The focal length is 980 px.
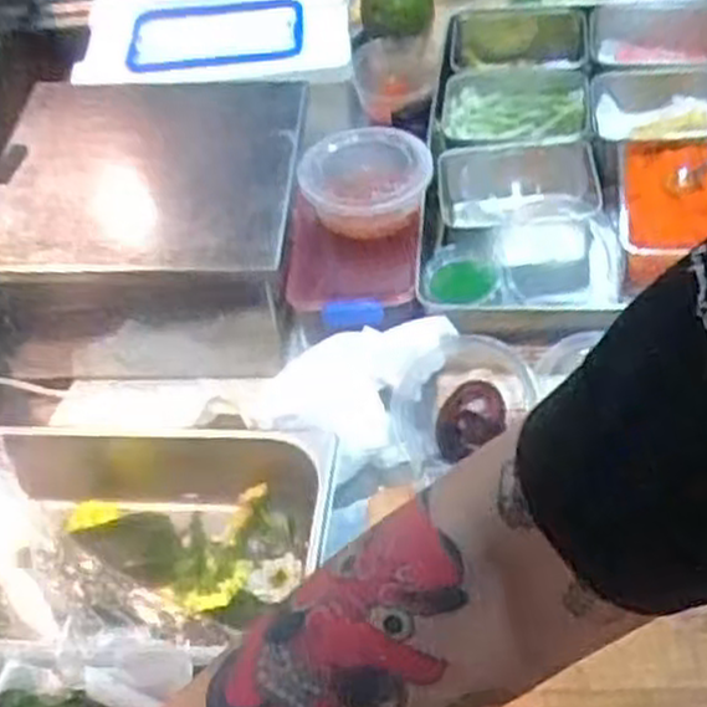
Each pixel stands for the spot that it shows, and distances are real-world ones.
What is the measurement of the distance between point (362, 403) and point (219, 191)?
0.629 ft

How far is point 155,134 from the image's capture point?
834 millimetres

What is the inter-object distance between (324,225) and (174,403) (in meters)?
0.19

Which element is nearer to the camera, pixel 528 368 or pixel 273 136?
pixel 528 368

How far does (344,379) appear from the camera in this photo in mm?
742

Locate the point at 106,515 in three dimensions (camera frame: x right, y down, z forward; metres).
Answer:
(-0.175, 0.116, 0.714)

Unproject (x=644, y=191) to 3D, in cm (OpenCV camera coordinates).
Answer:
(24.3, -13.5, 81.2)

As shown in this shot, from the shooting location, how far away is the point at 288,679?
34.7cm

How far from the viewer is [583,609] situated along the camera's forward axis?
33.1 centimetres

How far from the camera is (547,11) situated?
1.05 m

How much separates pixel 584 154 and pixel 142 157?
15.29 inches

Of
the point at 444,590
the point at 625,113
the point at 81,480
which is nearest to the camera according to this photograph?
the point at 444,590

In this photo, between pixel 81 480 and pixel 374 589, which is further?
pixel 81 480

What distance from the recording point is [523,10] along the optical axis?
1.05 meters

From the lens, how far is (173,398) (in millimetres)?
807

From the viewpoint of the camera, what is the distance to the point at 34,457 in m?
0.72

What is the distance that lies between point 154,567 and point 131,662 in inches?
3.04

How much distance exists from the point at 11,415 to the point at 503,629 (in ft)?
1.86

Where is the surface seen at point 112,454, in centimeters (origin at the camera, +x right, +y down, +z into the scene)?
(-17.0, 7.2, 71.1)

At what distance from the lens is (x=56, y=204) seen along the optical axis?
774 mm

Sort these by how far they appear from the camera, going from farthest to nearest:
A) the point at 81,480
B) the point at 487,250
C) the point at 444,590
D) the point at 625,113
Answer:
1. the point at 625,113
2. the point at 487,250
3. the point at 81,480
4. the point at 444,590

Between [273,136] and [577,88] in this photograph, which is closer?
[273,136]

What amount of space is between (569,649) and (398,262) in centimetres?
49.8
